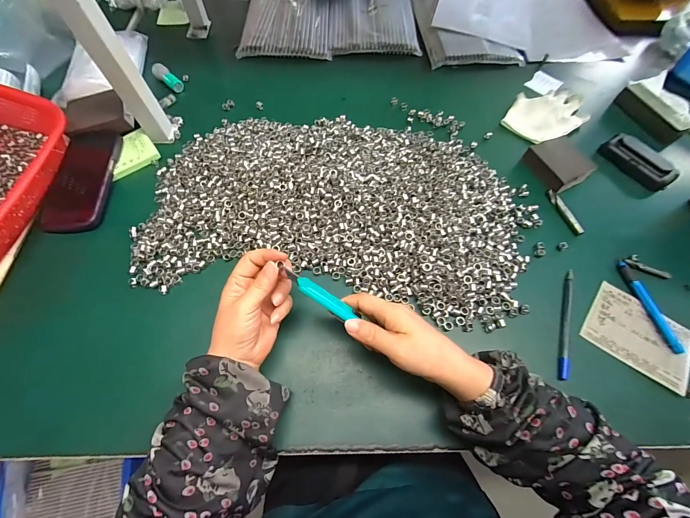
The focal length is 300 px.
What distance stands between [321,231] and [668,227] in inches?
20.86

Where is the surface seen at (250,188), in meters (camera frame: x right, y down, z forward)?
(-0.135, -0.100, 0.423)

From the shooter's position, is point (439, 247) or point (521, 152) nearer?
point (439, 247)

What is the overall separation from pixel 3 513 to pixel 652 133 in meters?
1.54

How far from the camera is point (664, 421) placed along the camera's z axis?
32.4 centimetres

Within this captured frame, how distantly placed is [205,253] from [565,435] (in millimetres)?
422

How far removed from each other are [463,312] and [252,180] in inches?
13.08

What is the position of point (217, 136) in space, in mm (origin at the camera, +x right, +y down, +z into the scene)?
(-204, -194, 473)

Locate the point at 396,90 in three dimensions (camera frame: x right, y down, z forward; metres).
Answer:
(0.099, -0.324, 0.574)

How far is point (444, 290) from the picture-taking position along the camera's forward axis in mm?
367

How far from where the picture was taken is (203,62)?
0.60 metres

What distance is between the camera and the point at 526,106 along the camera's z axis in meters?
0.52

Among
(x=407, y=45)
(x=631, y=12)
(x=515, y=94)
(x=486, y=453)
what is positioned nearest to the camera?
(x=486, y=453)

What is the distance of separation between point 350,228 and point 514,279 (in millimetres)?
219

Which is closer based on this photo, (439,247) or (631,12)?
(439,247)

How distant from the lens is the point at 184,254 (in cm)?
39.1

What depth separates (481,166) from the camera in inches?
18.03

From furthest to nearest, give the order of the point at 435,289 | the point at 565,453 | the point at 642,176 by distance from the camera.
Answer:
the point at 642,176 > the point at 435,289 > the point at 565,453

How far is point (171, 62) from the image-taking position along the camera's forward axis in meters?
0.58

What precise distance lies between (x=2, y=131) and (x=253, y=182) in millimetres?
393

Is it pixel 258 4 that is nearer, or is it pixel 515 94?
pixel 515 94

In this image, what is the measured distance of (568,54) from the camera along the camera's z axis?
738 mm

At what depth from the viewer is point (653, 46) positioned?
2.174 ft
